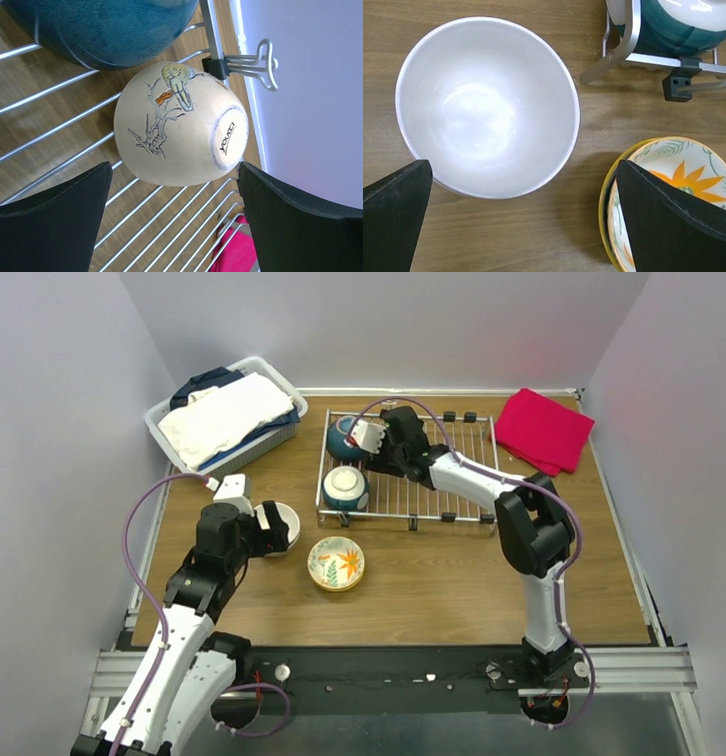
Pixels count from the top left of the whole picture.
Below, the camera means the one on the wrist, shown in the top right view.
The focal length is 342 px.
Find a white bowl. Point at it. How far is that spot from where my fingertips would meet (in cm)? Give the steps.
Where the fingertips would meet: at (523, 168), depth ≈ 14.9 cm
White bowl: at (485, 106), depth ≈ 26.4 cm
Ahead = object depth − fingertip depth = 26.4 − 14.9 = 11.5 cm
Right of the fingertips ≈ -3.4 cm
Down from the fingertips ≈ -3.4 cm
Distance = √(ahead² + right² + down²) = √(11.5² + (-3.4)² + (-3.4)²) = 12.5 cm
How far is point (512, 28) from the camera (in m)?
0.23
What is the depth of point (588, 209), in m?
0.30
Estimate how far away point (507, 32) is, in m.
0.23
